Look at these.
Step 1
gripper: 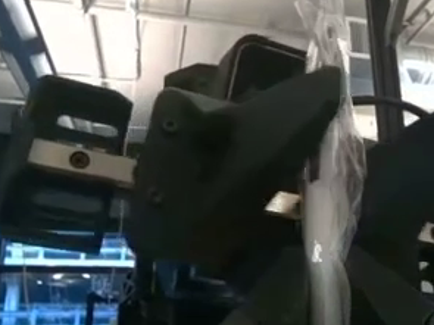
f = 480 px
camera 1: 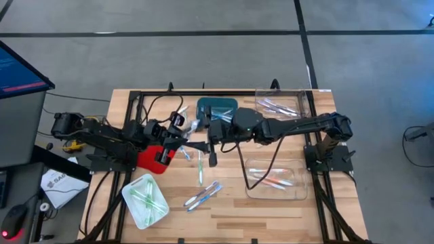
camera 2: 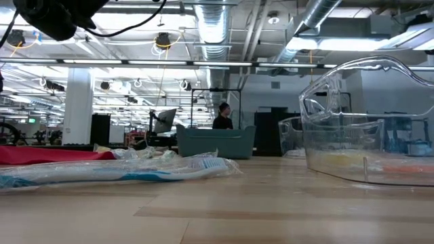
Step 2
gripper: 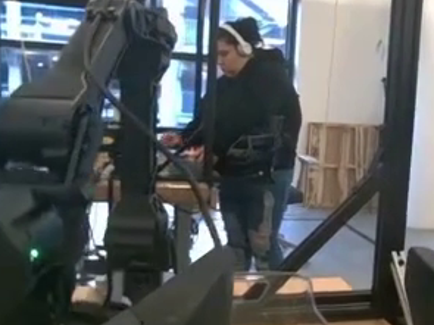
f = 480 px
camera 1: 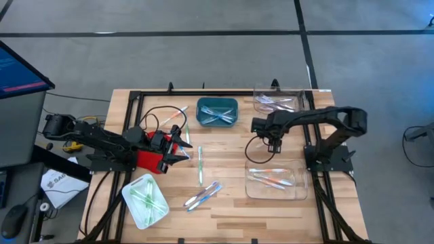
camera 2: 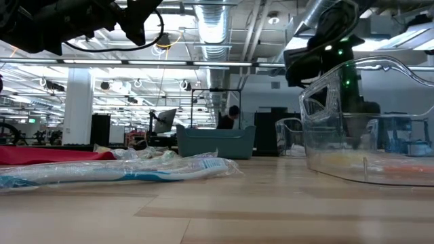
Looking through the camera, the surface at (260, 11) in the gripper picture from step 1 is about 10 ft away.
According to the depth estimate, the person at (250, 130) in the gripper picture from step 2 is 7 ft from the camera.
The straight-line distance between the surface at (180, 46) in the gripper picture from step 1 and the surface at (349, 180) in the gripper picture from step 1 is 11 ft.
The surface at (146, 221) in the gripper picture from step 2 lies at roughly 2 ft from the camera.
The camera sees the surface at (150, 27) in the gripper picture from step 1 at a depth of 10 ft.
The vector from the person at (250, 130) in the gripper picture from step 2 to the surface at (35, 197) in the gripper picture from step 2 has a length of 6 ft.
